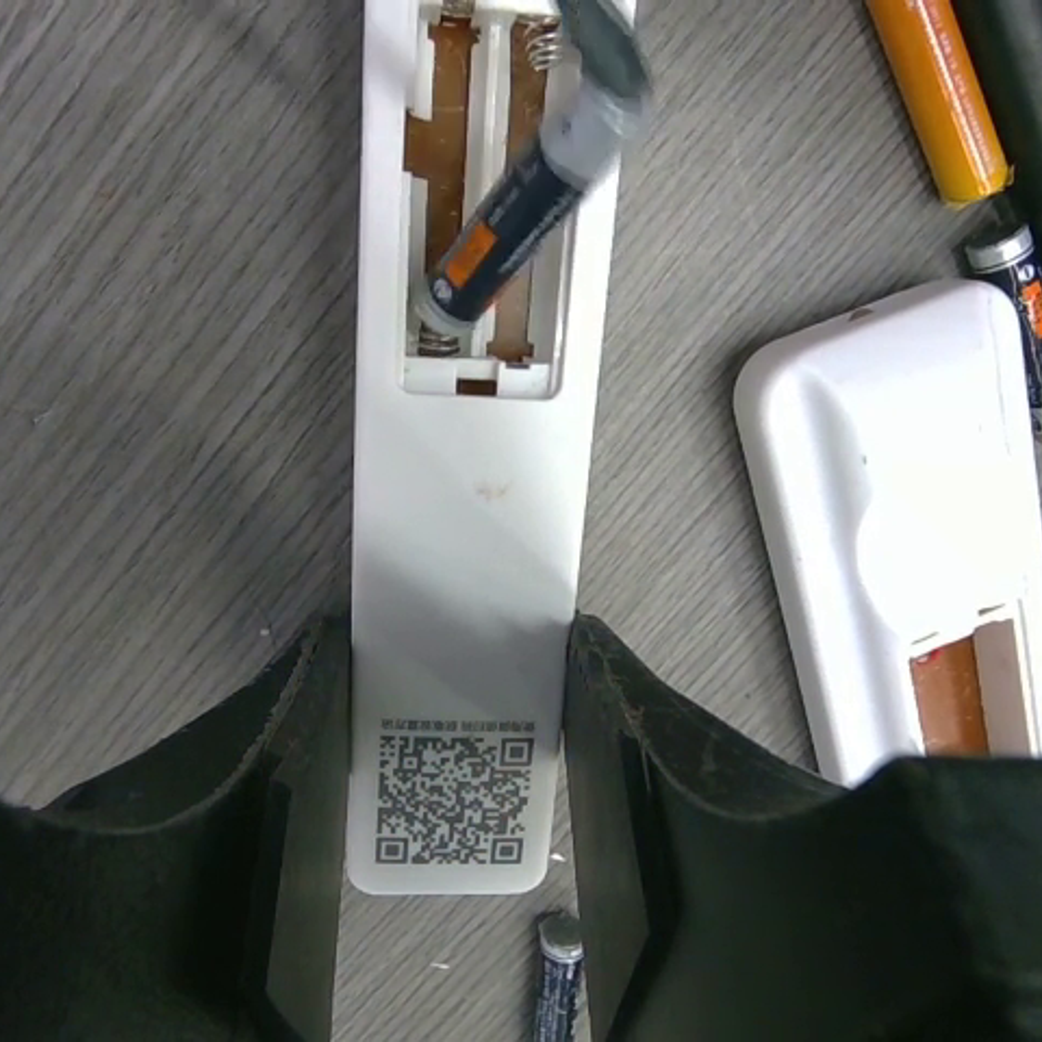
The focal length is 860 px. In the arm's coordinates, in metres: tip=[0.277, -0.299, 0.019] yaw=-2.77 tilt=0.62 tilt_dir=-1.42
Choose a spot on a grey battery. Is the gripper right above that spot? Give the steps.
Grey battery: pixel (1004, 259)
Where the gripper would land: (458, 630)
Error right in the image ≈ 0.093 m
Error up in the image ≈ 0.063 m
Image right, in the arm's axes = (cos(yaw), sin(yaw)) = (cos(-2.77), sin(-2.77)) = (-0.932, -0.363)
Image up, in the arm's axes = (-sin(yaw), cos(yaw)) = (0.363, -0.932)
Move = error right × image right + error up × image up = 0.093 × (-0.932, -0.363) + 0.063 × (0.363, -0.932) = (-0.064, -0.092) m
Target = tip + move = (0.277, -0.299) + (-0.064, -0.092) = (0.213, -0.391) m
Length of the move = √((-0.064)² + (-0.092)²) = 0.112 m
Lined up (within 0.02 m)? 0.112 ≥ 0.02, so no
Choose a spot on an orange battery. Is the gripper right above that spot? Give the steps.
Orange battery: pixel (921, 37)
Where the gripper would land: (458, 630)
Error right in the image ≈ 0.073 m
Error up in the image ≈ 0.096 m
Image right, in the arm's axes = (cos(yaw), sin(yaw)) = (cos(-2.77), sin(-2.77)) = (-0.932, -0.363)
Image up, in the arm's axes = (-sin(yaw), cos(yaw)) = (0.363, -0.932)
Move = error right × image right + error up × image up = 0.073 × (-0.932, -0.363) + 0.096 × (0.363, -0.932) = (-0.033, -0.116) m
Target = tip + move = (0.277, -0.299) + (-0.033, -0.116) = (0.244, -0.415) m
Length of the move = √((-0.033)² + (-0.116)²) = 0.121 m
Lined up (within 0.02 m)? 0.121 ≥ 0.02, so no
